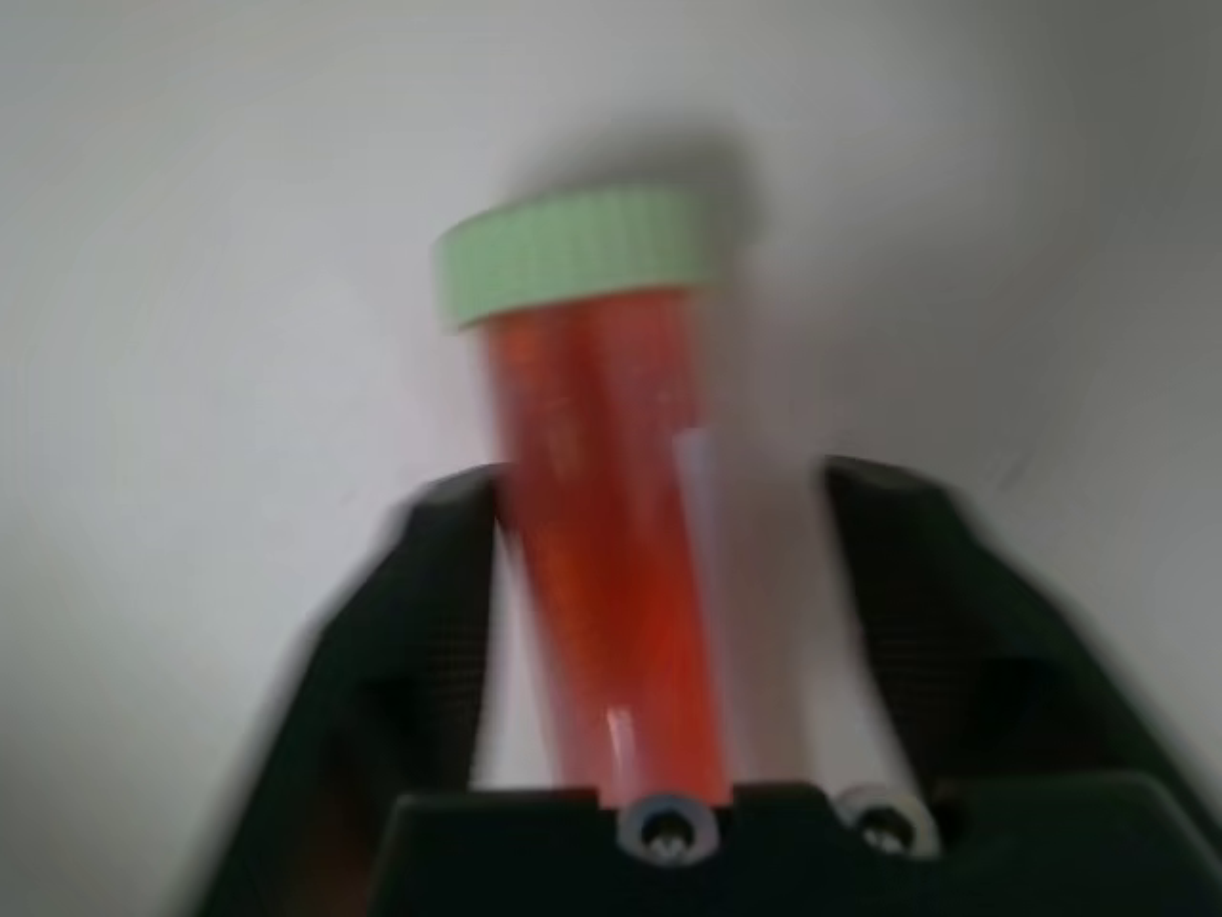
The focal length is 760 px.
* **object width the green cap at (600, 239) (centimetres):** 1.2
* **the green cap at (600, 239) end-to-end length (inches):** 1.4
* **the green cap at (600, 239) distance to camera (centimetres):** 9.0
